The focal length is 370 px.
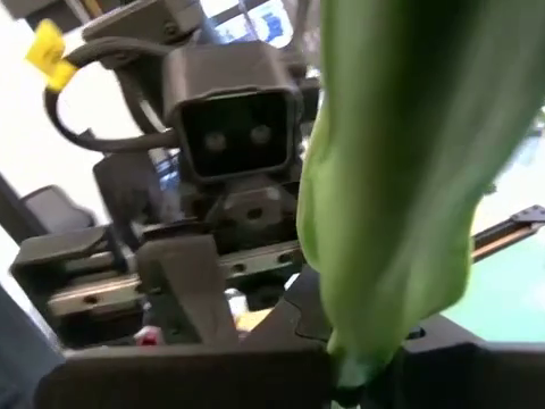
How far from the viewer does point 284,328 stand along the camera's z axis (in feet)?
0.20

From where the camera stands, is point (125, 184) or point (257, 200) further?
point (125, 184)

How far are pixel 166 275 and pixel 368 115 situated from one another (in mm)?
114

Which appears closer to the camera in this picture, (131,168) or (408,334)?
(408,334)

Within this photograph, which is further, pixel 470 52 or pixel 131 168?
pixel 131 168

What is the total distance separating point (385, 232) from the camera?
5.5 cm

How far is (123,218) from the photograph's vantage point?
222.7 centimetres

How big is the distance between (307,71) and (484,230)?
0.63 metres

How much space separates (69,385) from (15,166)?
3846mm

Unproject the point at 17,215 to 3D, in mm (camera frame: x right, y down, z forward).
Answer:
(-337, 14, 522)

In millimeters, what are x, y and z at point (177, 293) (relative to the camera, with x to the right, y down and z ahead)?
(-34, 33, 139)

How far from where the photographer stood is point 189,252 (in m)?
0.14

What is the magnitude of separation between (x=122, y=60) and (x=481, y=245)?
2.088 ft

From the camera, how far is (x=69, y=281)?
0.525 feet

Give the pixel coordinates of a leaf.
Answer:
(416, 205)

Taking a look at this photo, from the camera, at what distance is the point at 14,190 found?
1.708 feet

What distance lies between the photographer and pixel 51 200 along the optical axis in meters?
3.34

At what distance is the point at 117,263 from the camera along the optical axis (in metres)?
0.16
